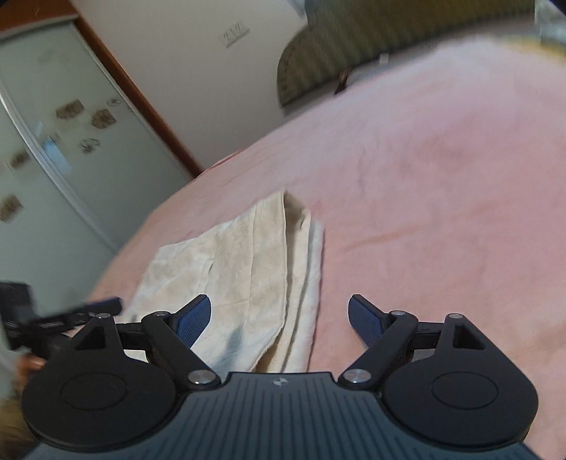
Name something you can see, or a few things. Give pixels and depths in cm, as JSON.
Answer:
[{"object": "pants", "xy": [241, 269], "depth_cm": 20.0}]

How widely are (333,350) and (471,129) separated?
0.792ft

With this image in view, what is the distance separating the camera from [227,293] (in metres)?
0.196

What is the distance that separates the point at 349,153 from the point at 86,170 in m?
1.222

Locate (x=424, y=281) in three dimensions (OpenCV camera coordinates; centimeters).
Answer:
(8.2, 2.6, 13.5)

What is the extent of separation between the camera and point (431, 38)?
0.827m

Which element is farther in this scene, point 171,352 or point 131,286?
point 131,286

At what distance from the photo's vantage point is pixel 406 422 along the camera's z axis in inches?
1.54

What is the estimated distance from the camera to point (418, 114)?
11.16 inches

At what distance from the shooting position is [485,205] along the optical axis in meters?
0.137

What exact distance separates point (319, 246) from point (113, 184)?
126.3 centimetres

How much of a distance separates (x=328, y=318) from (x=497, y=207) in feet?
0.445

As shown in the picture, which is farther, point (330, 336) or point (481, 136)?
point (481, 136)

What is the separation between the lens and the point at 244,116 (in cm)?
135.6

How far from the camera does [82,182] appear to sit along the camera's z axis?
94.2cm

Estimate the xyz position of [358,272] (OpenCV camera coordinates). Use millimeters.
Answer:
(53, 25, 176)

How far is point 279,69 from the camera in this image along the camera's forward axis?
113.4 centimetres

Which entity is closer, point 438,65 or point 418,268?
point 418,268
